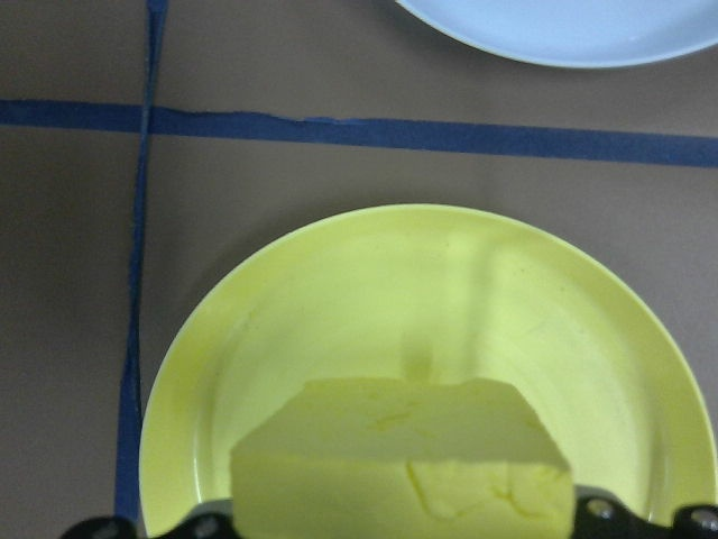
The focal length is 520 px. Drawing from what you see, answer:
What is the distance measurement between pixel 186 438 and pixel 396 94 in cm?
15.4

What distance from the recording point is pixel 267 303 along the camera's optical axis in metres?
0.199

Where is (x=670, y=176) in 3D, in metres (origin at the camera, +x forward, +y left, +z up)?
(0.185, -0.110, 0.033)

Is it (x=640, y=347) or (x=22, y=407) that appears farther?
(x=22, y=407)

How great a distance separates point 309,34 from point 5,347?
0.172 meters

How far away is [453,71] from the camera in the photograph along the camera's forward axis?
0.189m

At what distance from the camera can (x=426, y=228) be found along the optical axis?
0.188 m

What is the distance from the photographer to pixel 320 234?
0.621 ft

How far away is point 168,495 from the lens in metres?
0.200

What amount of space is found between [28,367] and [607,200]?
0.232 m

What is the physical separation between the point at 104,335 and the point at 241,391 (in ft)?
0.190

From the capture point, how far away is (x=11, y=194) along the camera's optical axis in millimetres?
203

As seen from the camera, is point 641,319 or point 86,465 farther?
point 86,465

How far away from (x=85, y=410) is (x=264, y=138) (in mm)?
129

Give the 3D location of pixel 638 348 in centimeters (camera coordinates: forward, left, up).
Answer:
(18.4, -9.8, -2.8)

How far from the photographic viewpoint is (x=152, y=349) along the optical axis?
0.205m

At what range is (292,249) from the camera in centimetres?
19.1

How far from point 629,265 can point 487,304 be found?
5.3 centimetres

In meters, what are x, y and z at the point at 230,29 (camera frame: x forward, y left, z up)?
(0.192, 0.049, 0.088)

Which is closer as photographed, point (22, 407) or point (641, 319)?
point (641, 319)

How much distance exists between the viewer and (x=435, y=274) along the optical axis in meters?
0.193
